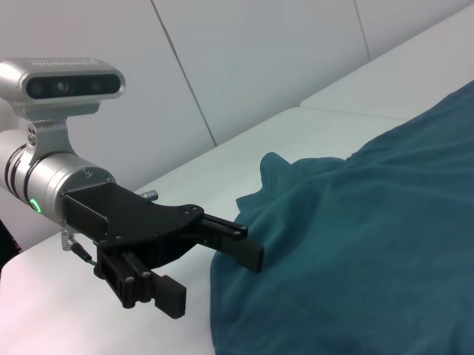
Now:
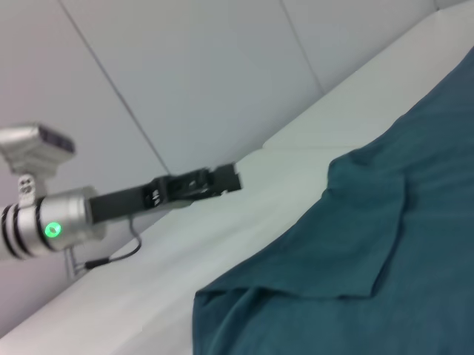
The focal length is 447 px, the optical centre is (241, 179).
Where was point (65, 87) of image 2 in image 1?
[114, 16]
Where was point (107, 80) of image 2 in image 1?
[156, 14]
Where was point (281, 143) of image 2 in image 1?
[319, 104]
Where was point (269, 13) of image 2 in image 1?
out of view
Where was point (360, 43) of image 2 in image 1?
[418, 10]
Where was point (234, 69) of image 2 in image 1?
[284, 21]
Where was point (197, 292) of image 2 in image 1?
hidden
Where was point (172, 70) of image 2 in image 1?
[222, 13]
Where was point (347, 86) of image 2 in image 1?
[397, 54]
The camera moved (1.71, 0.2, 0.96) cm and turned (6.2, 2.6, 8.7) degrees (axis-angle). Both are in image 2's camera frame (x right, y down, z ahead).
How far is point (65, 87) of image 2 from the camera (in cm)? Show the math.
Match in image 1: (114, 16)
Lens distortion: small
Corrected for the turn = (114, 16) rotated by (-6.2, -2.6, -8.7) degrees = (77, 89)
Shift in x = 77 − 65 = 12 px
Pixels from centre = 77 − 241 = -164 px
Depth = (focal length × move right − pixels from centre × move ahead) ÷ shift = (447 × 1.71 − (-164) × 0.96) ÷ 12 = (764.37 − (-157.44)) ÷ 12 = 921.81 ÷ 12 = 76.8 cm
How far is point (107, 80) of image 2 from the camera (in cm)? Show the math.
Match in image 1: (156, 14)
Lens distortion: small
Corrected for the turn = (156, 14) rotated by (-6.2, -2.6, -8.7) degrees = (118, 81)
Shift in x = 118 − 107 = 11 px
Pixels from centre = 118 − 241 = -123 px
Depth = (focal length × move right − pixels from centre × move ahead) ÷ shift = (447 × 1.71 − (-123) × 0.96) ÷ 11 = (764.37 − (-118.08)) ÷ 11 = 882.45 ÷ 11 = 80.2 cm
